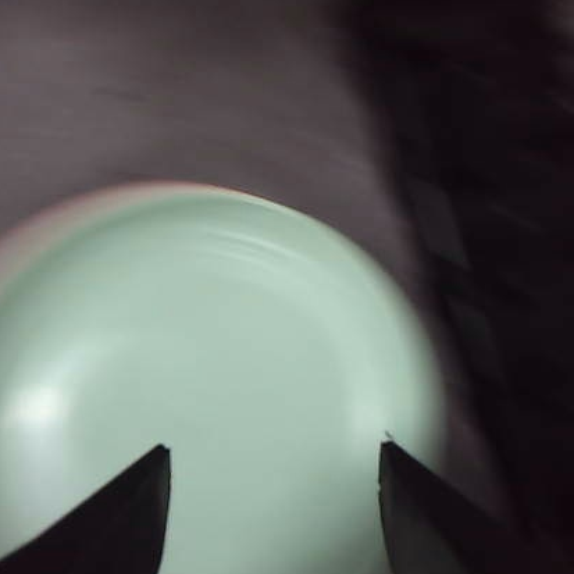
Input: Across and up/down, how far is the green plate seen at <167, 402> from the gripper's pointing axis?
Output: The alignment correction needed for the green plate seen at <167, 402> in the gripper's own frame is 4.8 centimeters to the left and 6.6 centimeters down.
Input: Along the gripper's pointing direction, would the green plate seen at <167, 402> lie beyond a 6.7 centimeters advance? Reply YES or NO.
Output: YES
